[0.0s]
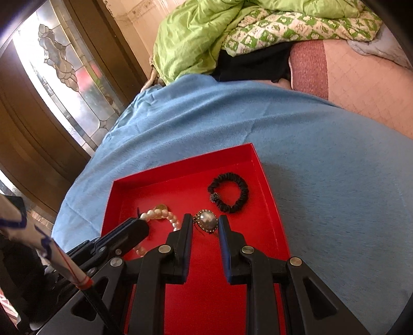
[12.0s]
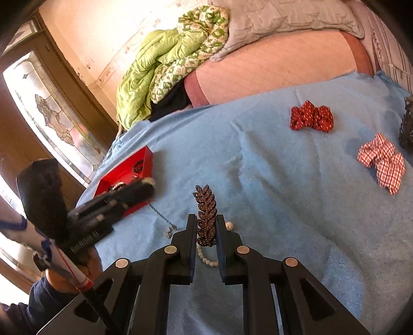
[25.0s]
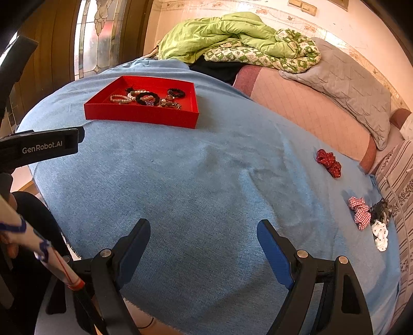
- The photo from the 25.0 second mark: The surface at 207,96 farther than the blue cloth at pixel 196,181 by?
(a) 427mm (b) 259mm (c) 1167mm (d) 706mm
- (b)
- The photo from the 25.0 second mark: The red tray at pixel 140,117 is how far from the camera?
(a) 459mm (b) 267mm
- (b)
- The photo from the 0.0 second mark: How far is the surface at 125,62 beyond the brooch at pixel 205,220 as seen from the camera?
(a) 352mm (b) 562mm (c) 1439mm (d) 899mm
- (b)
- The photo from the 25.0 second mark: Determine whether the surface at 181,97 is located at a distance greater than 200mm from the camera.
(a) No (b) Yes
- (b)
